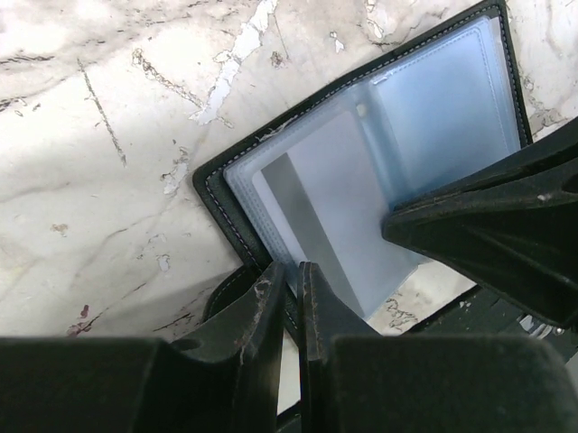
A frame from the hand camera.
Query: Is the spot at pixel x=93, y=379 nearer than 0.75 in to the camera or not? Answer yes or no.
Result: no
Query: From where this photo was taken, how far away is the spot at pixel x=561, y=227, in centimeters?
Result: about 12.9 cm
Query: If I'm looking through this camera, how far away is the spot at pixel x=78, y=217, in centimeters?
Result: about 12.3 cm
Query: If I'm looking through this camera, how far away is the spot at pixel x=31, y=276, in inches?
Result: about 4.7 in
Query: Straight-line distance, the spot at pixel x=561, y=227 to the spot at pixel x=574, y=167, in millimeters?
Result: about 24 mm
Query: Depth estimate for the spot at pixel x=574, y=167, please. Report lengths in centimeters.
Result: about 11.6 cm
